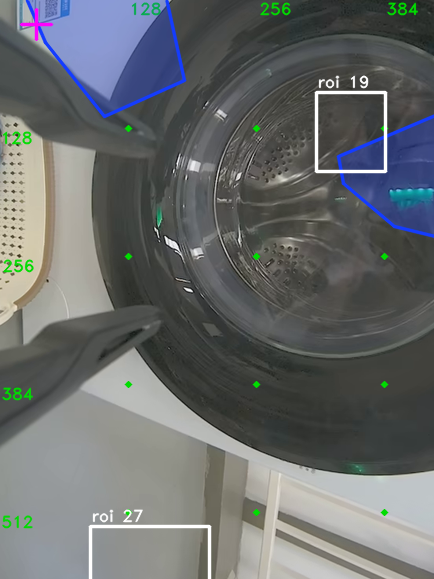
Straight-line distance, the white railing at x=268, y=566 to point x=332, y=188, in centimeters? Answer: 135.9 centimetres
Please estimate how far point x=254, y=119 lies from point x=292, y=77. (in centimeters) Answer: 5.4 centimetres
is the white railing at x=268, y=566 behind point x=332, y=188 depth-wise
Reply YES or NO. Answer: YES
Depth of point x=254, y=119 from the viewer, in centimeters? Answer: 37.5 centimetres
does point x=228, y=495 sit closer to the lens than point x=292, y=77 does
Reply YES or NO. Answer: NO
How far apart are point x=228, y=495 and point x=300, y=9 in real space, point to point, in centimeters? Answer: 135.4 centimetres
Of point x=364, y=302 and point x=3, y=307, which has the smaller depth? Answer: point x=364, y=302
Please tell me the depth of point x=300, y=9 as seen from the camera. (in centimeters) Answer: 29.4 centimetres
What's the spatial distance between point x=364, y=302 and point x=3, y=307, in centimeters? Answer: 38.3 centimetres
